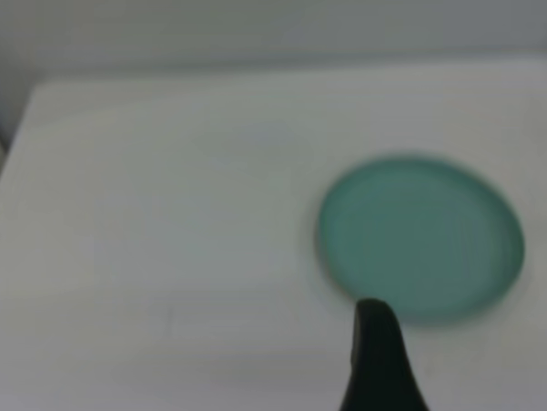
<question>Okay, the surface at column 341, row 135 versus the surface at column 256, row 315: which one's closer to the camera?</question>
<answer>Looks like the surface at column 256, row 315.</answer>
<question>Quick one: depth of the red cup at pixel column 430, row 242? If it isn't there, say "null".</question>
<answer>null</answer>
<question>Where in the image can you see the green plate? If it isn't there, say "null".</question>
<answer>column 422, row 235</answer>
